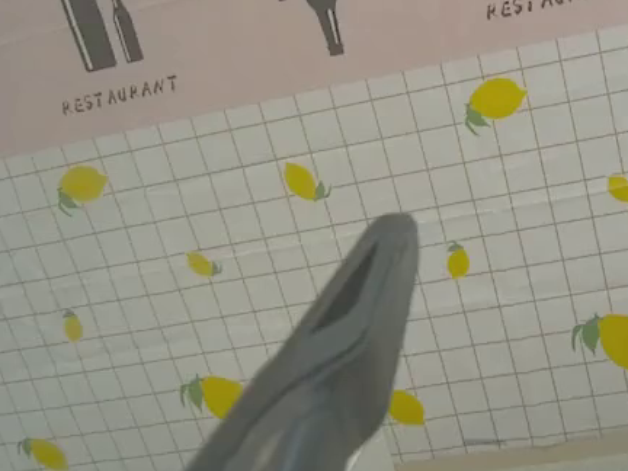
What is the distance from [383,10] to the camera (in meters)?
0.880

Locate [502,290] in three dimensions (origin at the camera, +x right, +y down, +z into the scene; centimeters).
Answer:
(24.4, 7.5, 93.1)

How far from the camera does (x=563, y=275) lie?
89.1 cm

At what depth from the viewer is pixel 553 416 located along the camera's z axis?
3.140 ft

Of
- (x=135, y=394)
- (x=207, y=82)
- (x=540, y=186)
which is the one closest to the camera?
(x=540, y=186)

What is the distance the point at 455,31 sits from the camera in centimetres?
85.1

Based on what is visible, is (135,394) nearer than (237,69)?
No

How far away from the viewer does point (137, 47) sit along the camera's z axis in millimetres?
1023

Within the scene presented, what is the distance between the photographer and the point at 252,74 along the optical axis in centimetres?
97.5

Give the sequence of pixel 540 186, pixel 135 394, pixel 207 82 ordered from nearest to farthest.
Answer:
pixel 540 186
pixel 207 82
pixel 135 394

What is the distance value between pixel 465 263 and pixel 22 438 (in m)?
0.790

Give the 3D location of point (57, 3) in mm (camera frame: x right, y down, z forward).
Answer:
(-326, -308, 1048)

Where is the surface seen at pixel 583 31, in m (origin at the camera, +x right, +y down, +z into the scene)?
(0.311, -0.242, 0.788)

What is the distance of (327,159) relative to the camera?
0.971 metres

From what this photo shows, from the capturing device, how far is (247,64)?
0.972m

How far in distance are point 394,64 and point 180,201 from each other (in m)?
0.363

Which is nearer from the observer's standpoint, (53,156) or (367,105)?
(367,105)

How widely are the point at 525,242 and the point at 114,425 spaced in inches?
27.94

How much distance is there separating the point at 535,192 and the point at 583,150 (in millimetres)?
83

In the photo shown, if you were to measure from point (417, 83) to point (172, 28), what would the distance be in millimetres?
330

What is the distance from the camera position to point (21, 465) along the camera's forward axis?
1.347m

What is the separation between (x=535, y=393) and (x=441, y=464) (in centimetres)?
17.4

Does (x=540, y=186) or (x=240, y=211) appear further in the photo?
(x=240, y=211)
